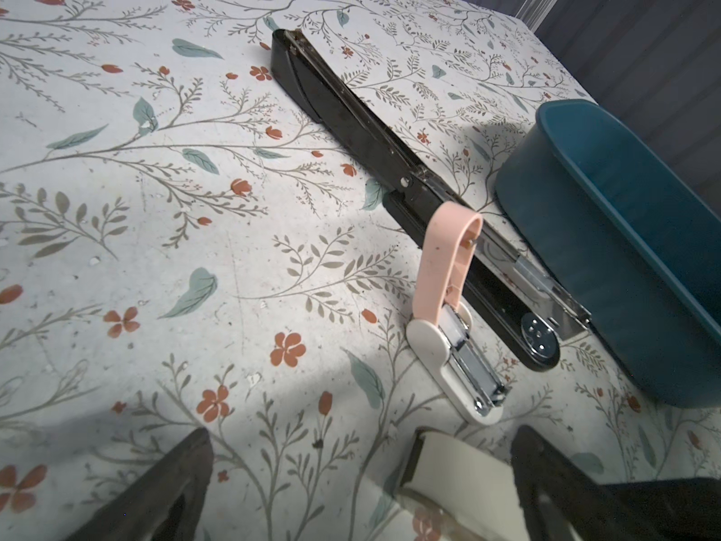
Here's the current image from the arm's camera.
Query: Let me check the distance from the black stapler near (350, 118) to the point at (48, 261).
Result: About 17.4 cm.
Query: Tell me how far it is between the point at (181, 296) and the point at (478, 517).
Result: About 14.7 cm.
Query: Distance of the point at (181, 296) from the lens?
Result: About 13.9 cm.
Query: distance from the point at (402, 243) to the point at (627, 38)?
Result: About 67.6 cm.
Query: Checking: how far is the black stapler near (350, 118) from my camera right now?
Result: About 20.7 cm.
